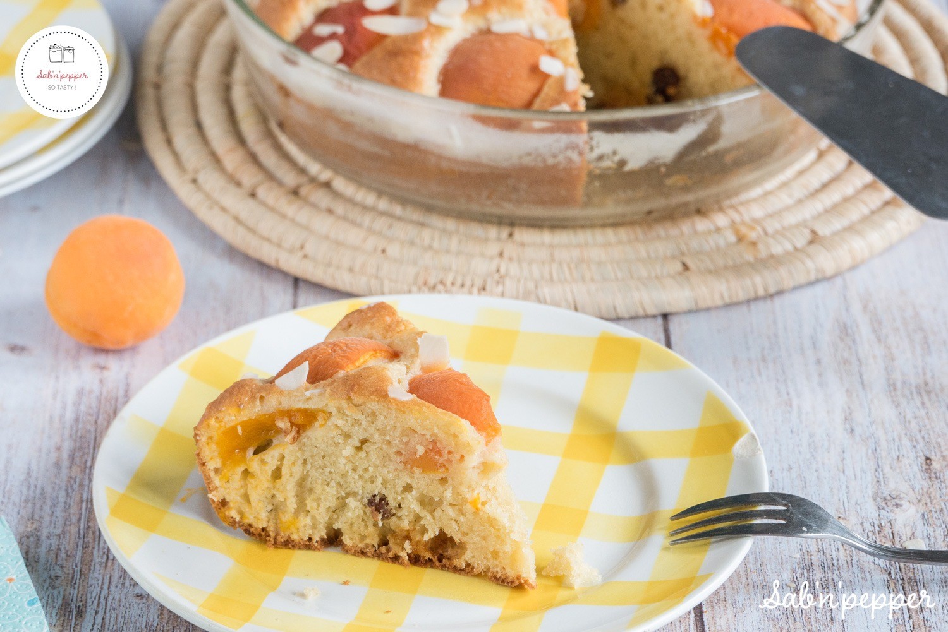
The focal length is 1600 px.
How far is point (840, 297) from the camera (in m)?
0.56
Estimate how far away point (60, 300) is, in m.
0.51
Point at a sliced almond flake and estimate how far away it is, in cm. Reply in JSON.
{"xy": [394, 24], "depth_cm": 56.5}
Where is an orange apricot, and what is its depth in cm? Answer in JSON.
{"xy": [115, 282], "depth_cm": 50.6}
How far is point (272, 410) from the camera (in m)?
0.45
